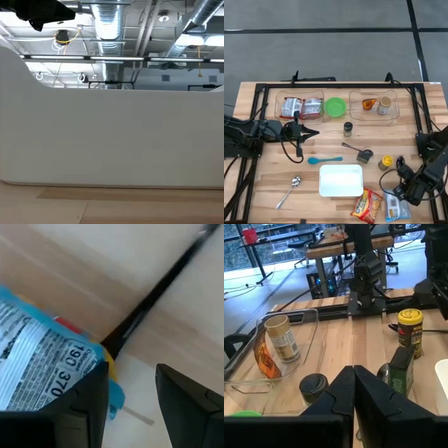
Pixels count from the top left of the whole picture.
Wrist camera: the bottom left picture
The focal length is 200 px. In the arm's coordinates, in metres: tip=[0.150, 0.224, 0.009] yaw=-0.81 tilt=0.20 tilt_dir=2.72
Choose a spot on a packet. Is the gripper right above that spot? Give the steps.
Packet: pixel (9, 361)
Spot straight below the gripper: (137, 351)
Offset right in the image ≈ -0.060 m
Offset up in the image ≈ 0.009 m (measured in the arm's xy plane; from this camera angle, the point appears below the landing spot)
Image right, in the arm's axes = (cos(yaw), sin(yaw)) = (cos(-0.81), sin(-0.81)) = (0.689, -0.724)
Image up, in the arm's axes = (-sin(yaw), cos(yaw)) = (0.724, 0.689)
Move = offset right × image right + offset up × image up = -0.060 × (0.689, -0.724) + 0.009 × (0.724, 0.689) = (-0.035, 0.050) m
Goal = tip + move = (0.150, 0.224) + (-0.035, 0.050) = (0.115, 0.274) m
Distance to move = √((-0.035)² + 0.050²) = 0.061 m
Lined up (within 0.02 m)? 0.061 ≥ 0.02, so no
